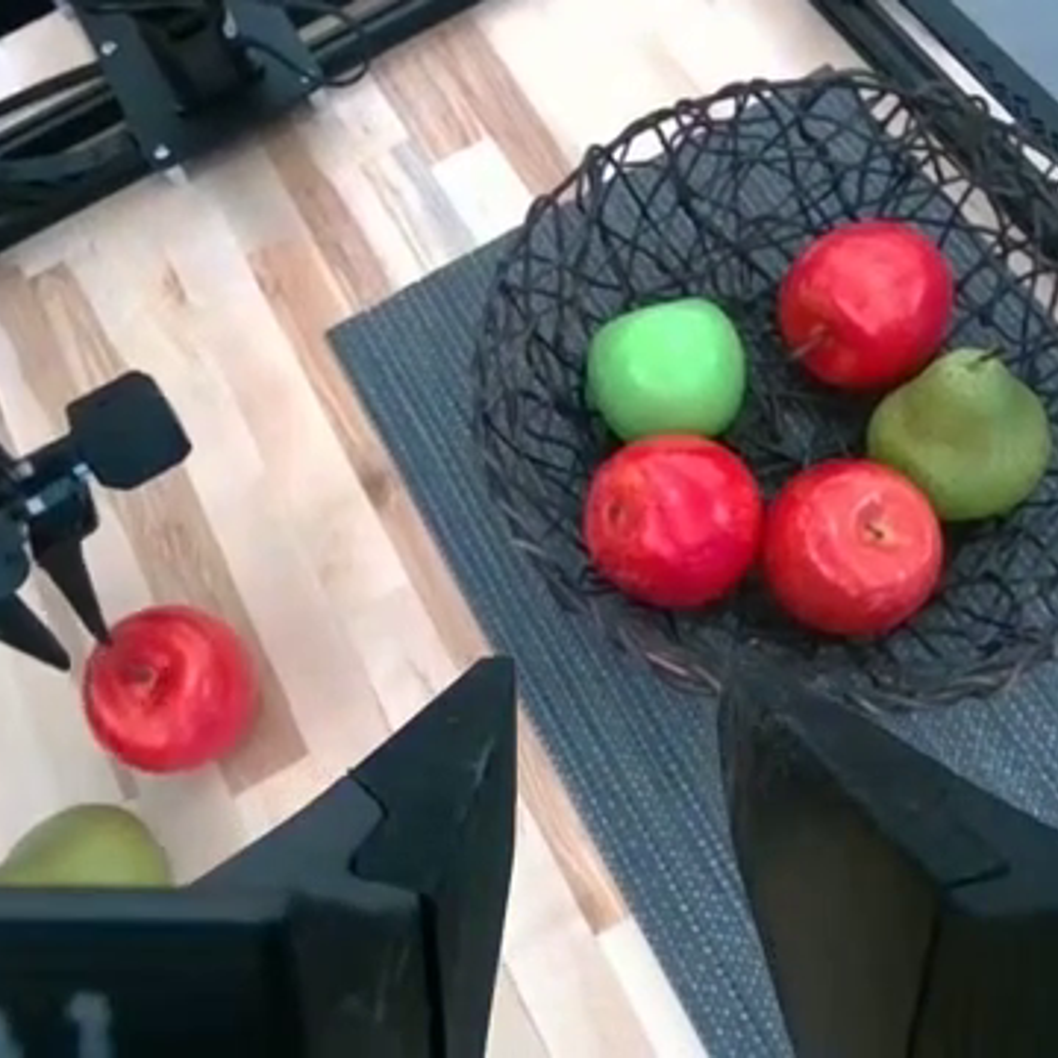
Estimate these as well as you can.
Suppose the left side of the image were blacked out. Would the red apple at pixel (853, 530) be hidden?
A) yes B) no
B
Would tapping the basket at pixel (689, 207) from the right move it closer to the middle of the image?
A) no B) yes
B
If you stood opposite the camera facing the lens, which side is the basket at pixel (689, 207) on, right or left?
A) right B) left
B
